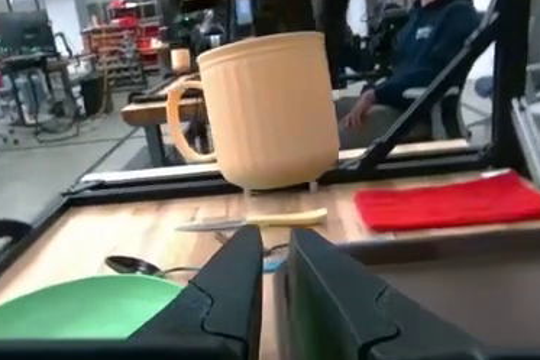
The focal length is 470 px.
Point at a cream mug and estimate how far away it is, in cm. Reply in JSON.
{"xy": [264, 107], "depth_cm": 28.1}
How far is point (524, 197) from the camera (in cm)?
61.2
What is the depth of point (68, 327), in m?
0.464
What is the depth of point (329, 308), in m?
0.076
